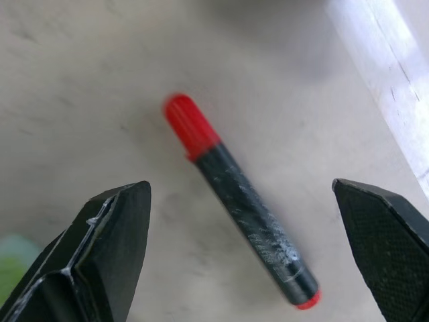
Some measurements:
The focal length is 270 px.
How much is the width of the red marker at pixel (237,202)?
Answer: 16 mm
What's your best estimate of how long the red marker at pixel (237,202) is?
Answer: 118 mm
